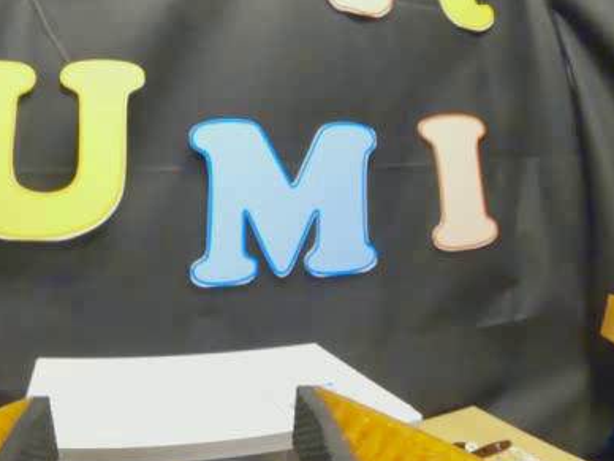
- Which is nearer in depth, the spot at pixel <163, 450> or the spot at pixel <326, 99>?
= spot at pixel <163, 450>
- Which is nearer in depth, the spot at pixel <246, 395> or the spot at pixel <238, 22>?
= spot at pixel <246, 395>
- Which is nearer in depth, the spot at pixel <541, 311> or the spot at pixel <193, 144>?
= spot at pixel <193, 144>
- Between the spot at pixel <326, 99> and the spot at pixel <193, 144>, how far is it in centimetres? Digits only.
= 27.7
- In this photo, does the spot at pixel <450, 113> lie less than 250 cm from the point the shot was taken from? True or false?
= true
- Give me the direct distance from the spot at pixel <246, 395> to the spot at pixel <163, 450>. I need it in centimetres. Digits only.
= 13.9
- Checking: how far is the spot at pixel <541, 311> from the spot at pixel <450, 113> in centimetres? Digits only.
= 54.8
